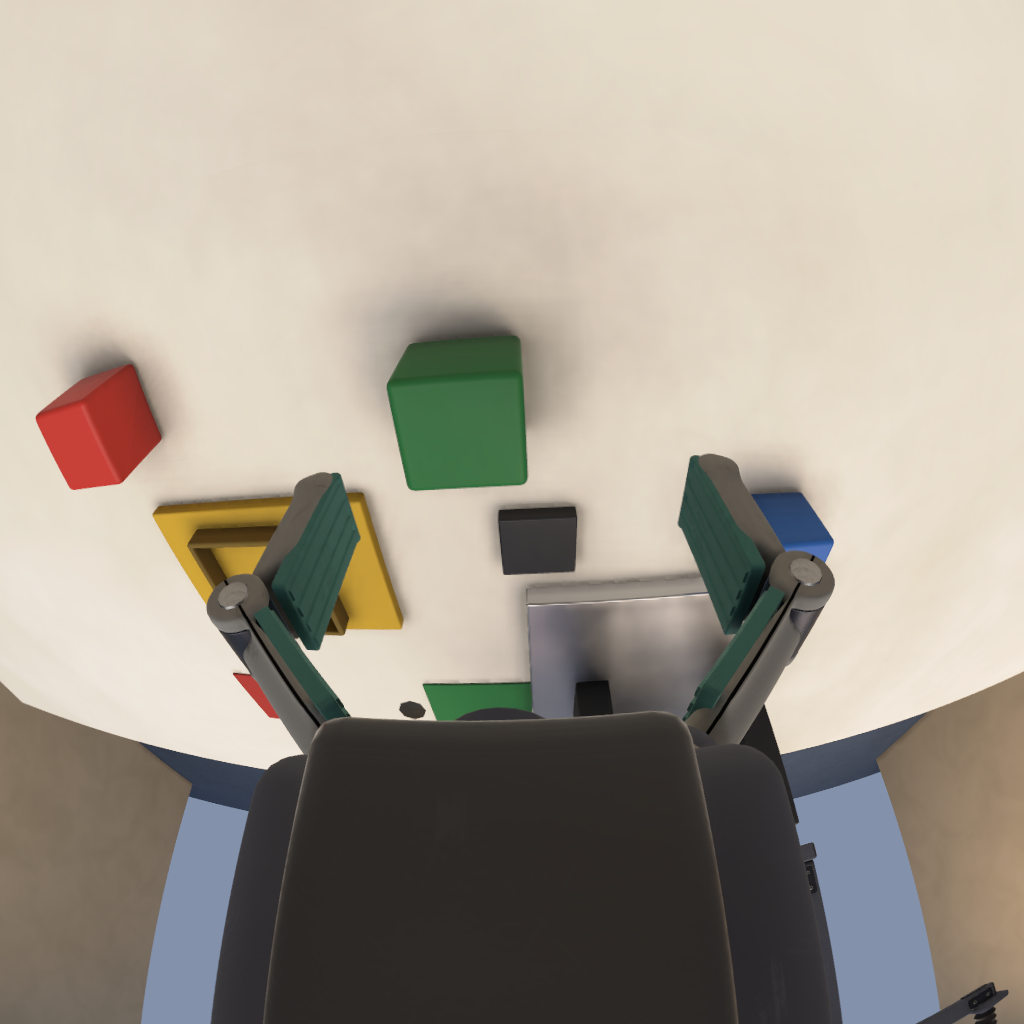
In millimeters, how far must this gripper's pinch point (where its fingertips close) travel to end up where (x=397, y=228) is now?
159

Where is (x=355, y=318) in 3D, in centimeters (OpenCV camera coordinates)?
(-8.2, -10.1, 23.2)

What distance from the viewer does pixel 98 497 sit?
303 millimetres

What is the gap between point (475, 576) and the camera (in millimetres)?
352

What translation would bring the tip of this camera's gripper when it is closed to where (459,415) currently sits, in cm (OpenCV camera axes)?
(-2.4, -3.8, 7.3)

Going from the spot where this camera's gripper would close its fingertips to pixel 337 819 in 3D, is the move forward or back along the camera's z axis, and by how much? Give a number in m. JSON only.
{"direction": "back", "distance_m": 0.108}

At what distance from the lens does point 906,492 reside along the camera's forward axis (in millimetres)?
302

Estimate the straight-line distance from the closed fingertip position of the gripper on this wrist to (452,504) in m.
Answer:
0.178

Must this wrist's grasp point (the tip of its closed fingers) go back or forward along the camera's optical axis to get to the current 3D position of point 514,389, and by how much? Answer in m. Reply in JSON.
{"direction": "forward", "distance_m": 0.065}

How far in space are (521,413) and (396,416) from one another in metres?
0.055

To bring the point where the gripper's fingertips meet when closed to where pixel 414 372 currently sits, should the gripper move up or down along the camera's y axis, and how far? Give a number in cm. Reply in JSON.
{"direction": "up", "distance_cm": 5.7}

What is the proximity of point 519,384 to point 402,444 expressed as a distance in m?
0.061

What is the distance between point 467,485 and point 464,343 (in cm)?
7.1

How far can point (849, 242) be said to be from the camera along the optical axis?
0.638ft

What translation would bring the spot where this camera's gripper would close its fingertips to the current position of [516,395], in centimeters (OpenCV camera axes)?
(0.1, -4.5, 6.7)

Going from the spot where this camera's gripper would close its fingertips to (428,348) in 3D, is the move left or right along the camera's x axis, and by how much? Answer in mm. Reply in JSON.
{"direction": "left", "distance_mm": 42}

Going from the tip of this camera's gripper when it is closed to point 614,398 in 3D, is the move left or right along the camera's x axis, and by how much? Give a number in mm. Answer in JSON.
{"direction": "right", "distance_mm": 56}

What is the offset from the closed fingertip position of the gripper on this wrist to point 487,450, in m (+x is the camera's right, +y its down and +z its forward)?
(-0.012, -0.024, 0.084)

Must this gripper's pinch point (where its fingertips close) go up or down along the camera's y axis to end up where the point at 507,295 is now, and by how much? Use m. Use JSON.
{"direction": "up", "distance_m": 0.104}

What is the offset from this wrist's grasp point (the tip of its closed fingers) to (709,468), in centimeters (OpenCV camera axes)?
(5.0, -0.7, -1.7)
